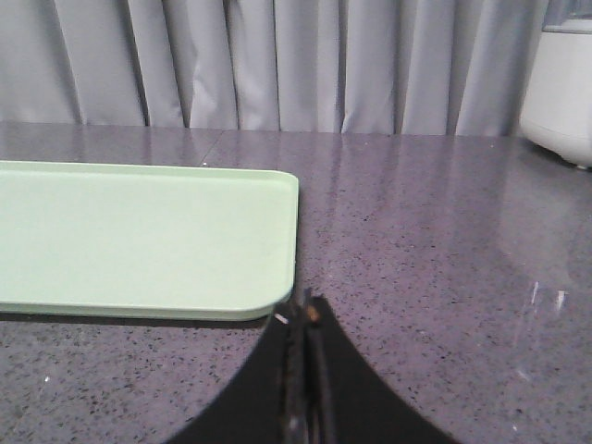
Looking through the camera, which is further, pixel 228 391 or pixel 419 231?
pixel 419 231

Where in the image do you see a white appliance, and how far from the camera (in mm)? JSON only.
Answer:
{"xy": [560, 83], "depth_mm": 574}

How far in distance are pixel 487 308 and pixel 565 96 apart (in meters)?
0.401

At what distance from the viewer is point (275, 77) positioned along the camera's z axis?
2.353ft

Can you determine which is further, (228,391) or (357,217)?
(357,217)

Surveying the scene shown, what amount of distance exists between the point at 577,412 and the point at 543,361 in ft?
0.117

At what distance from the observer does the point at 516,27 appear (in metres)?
0.682

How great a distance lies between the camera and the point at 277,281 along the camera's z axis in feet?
1.028

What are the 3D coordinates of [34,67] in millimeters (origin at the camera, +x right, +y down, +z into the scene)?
(-411, -229, 731)

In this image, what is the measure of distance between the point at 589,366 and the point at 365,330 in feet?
0.390

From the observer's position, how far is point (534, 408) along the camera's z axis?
0.718ft

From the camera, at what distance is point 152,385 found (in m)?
0.227

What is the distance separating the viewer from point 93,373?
23.4 cm

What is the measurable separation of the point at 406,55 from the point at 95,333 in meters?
0.599

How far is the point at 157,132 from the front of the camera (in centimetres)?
72.0

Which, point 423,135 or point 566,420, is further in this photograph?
point 423,135

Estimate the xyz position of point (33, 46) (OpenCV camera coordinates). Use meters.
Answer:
(-0.406, -0.258, 0.720)

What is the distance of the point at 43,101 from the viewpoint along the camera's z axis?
75.1cm
